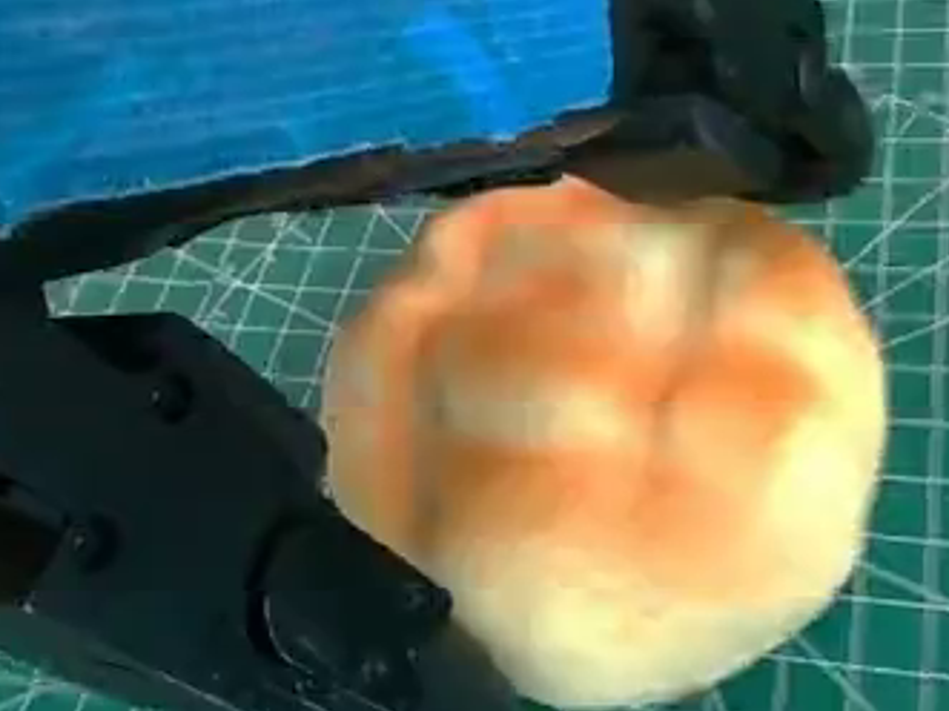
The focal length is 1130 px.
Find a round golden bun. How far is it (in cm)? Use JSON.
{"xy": [609, 445], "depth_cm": 13.2}
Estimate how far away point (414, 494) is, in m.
0.139
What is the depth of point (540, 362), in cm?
13.7
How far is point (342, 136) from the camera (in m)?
0.066
